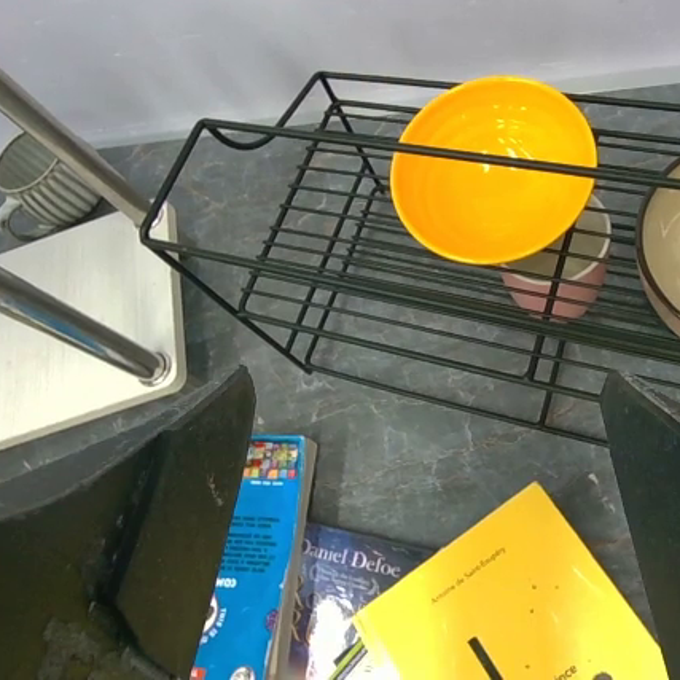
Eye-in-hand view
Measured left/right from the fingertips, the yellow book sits 0.051 meters right.
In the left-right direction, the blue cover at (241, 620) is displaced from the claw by 0.134 meters left.
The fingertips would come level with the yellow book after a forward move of 0.026 meters.
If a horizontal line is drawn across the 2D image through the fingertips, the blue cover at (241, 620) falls below it.
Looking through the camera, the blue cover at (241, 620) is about 0.435 meters away.
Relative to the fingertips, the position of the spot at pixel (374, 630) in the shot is lower.
